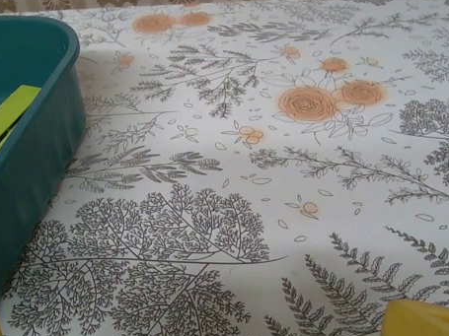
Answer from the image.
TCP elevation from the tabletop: 8.1 cm
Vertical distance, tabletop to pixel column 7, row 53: 4.4 cm
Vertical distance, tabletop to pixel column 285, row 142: 0.0 cm
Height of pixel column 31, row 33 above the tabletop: 5.8 cm
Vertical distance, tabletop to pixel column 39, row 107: 6.5 cm
